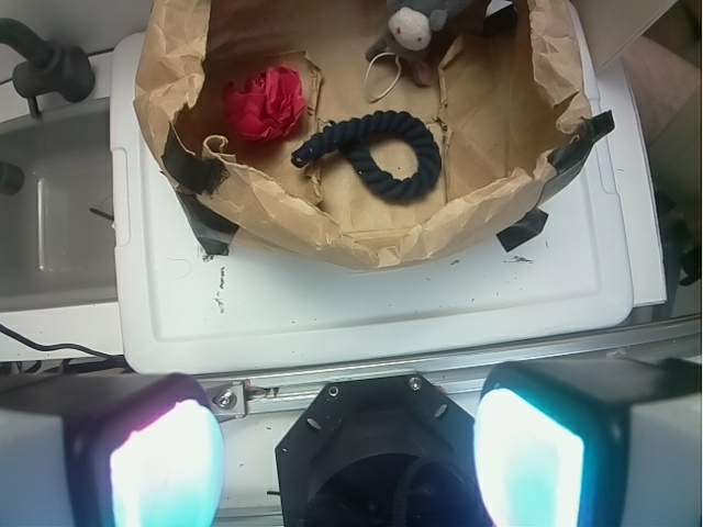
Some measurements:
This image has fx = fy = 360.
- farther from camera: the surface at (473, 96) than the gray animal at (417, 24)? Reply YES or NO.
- YES.
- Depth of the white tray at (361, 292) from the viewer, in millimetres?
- 278mm.
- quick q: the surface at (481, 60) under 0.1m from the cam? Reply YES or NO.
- NO.
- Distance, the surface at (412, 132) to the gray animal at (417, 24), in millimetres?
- 74mm.
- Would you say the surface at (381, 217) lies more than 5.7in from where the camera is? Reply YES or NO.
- YES.
